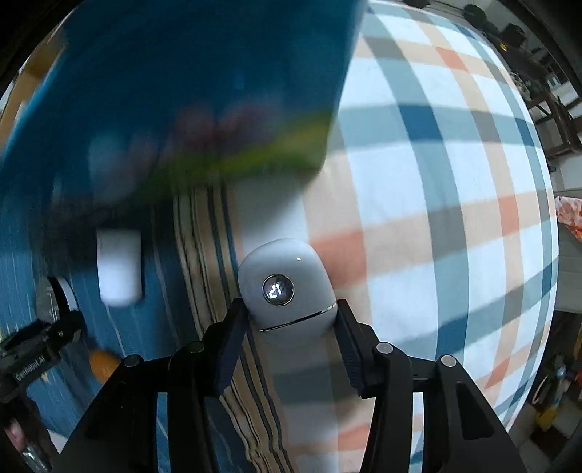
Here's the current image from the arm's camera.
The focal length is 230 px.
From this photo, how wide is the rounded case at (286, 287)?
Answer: 4.1cm
